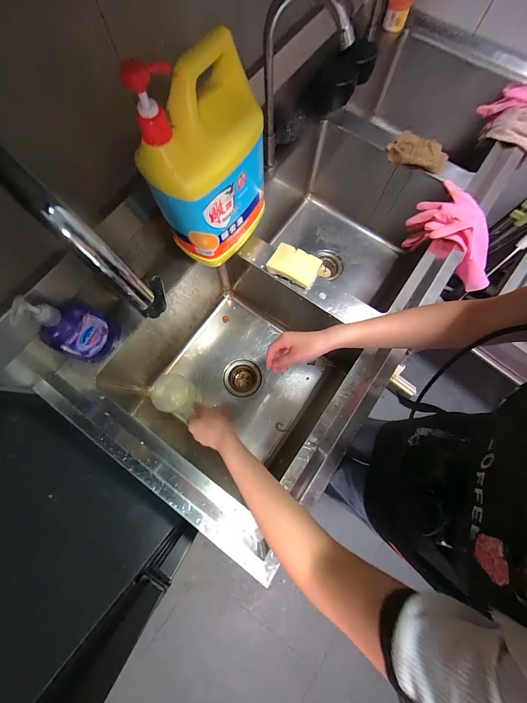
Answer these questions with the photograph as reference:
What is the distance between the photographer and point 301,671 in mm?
1186

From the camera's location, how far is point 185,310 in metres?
0.69

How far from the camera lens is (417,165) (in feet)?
2.13

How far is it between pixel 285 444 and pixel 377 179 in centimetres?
81.2

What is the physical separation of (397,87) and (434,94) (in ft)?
0.49

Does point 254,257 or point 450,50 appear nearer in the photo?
point 254,257

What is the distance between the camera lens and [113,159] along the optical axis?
0.50 metres

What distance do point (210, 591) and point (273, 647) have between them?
50.3cm

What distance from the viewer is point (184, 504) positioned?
0.46 metres

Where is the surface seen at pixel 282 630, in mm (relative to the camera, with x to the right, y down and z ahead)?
(78, 1172, 1089)

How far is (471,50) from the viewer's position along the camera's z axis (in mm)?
784

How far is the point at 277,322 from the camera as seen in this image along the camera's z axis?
80.9 centimetres

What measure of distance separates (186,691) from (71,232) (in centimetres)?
170.1

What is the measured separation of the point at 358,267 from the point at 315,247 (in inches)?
6.39

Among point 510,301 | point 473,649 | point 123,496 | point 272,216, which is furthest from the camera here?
point 272,216

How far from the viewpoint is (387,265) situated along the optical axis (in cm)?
87.4

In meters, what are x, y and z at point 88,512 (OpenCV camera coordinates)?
(-0.272, 0.250, 0.403)

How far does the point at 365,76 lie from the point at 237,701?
2313mm

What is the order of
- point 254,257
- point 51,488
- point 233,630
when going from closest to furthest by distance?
point 51,488 < point 254,257 < point 233,630

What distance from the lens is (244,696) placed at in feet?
3.60

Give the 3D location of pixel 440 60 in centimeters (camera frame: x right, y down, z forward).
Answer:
(55.0, -90.0, 80.3)

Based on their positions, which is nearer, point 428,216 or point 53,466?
point 53,466

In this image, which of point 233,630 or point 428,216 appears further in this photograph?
point 233,630
